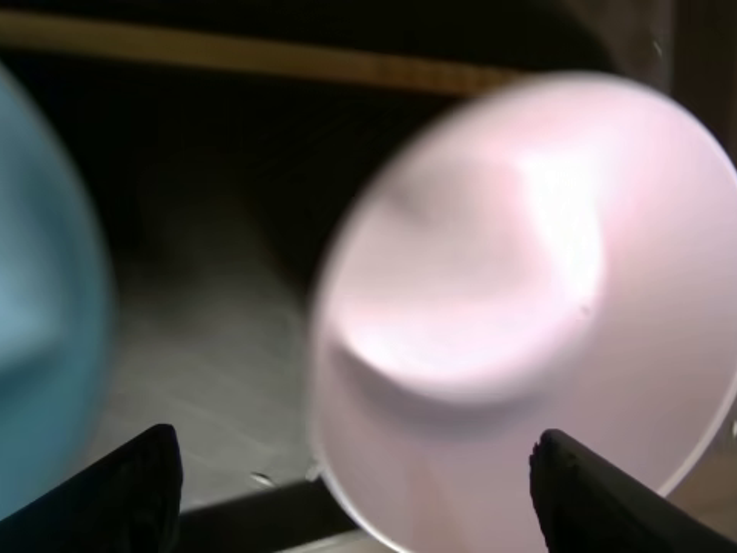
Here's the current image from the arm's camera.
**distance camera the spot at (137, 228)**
It's roughly 12.8 cm from the lens.

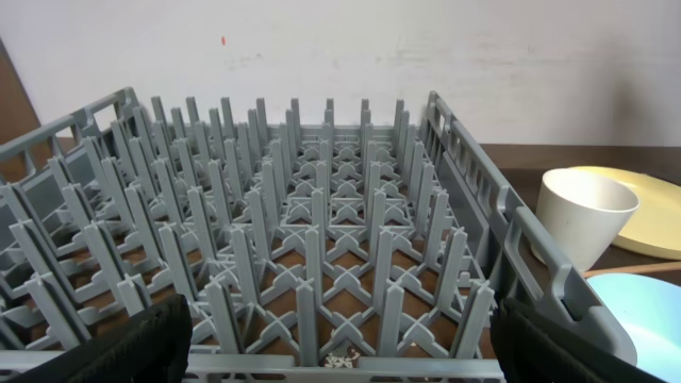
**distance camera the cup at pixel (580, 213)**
It's roughly 29.3 cm from the lens.

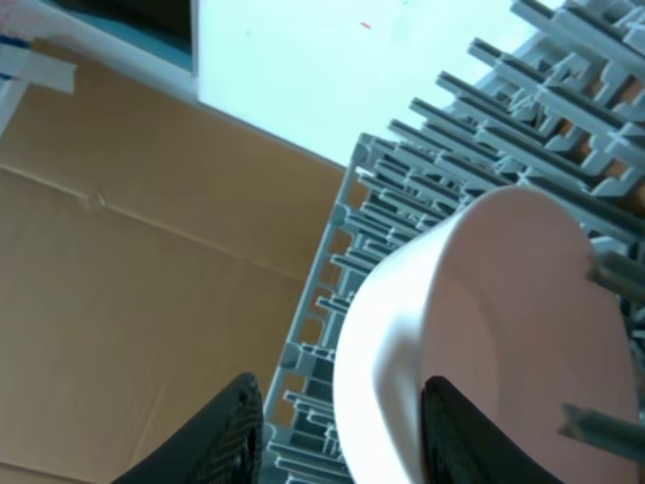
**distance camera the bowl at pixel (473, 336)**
It's roughly 15.4 cm from the lens.

